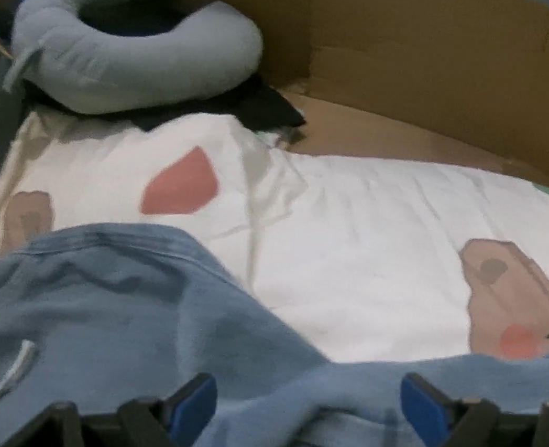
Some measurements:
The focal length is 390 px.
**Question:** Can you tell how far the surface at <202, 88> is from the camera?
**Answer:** 0.382 meters

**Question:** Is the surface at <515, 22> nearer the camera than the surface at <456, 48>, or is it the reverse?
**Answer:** The surface at <515, 22>

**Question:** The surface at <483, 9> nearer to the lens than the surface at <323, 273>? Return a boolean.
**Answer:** False

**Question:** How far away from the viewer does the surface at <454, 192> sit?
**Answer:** 0.375 meters

